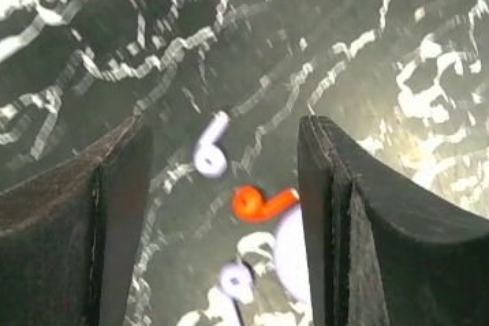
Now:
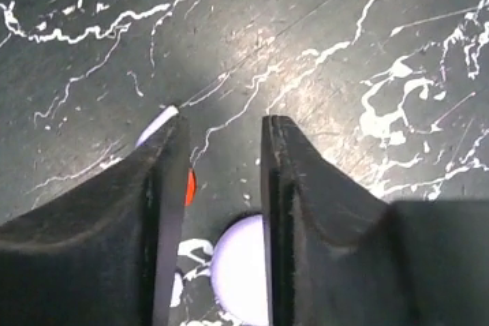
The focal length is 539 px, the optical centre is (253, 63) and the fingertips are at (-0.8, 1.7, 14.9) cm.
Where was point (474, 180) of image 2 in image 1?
out of view
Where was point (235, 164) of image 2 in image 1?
[287, 157]
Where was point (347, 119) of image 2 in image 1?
[385, 101]
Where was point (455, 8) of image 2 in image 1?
out of view
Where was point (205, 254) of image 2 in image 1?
[270, 248]
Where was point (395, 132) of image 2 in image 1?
[435, 106]
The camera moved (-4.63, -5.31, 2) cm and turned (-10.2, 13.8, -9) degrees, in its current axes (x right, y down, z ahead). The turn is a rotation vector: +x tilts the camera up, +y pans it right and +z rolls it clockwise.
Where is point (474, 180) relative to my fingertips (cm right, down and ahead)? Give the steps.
Same point in image 1: out of view, so can't triangulate
Estimated depth ≈ 26.8 cm
Right of the camera = (x - centre x) × depth / focal length = (474 - 253) × 26.8 / 539 = 11.0 cm
Down from the camera = (y - centre y) × depth / focal length = (180 - 63) × 26.8 / 539 = 5.8 cm
Offset = (right, down, depth) - fingertips = (11.0, 5.8, 26.8) - (-0.8, 1.7, 14.9) = (11.8, 4.1, 11.9) cm
Is that point where the fingertips would close? no
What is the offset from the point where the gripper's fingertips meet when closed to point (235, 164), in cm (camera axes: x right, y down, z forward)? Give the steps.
Same point in image 1: (287, 157)
Lens distortion: small
Corrected for the turn = (287, 157) rotated by (10.2, -13.8, 9) degrees = (149, 55)
Shift in y = 55 - 164 = -109 px
Pixels from centre = 55 - 63 = -8 px
Depth = (focal length × move down - pixels from centre × move ahead) / shift = (539 × (-5.31) - (-8) × 2) / (-109) = (-2862.09 - (-16)) / (-109) = -2846.09 / (-109) = 26.1 cm
Right of the camera = (x - centre x) × depth / focal length = (235 - 253) × 26.1 / 539 = -0.9 cm
Down from the camera = (y - centre y) × depth / focal length = (164 - 63) × 26.1 / 539 = 4.9 cm
Offset = (right, down, depth) - fingertips = (-0.9, 4.9, 26.1) - (-0.8, 1.7, 14.9) = (-0.1, 3.2, 11.2) cm
Is that point where the fingertips would close? no
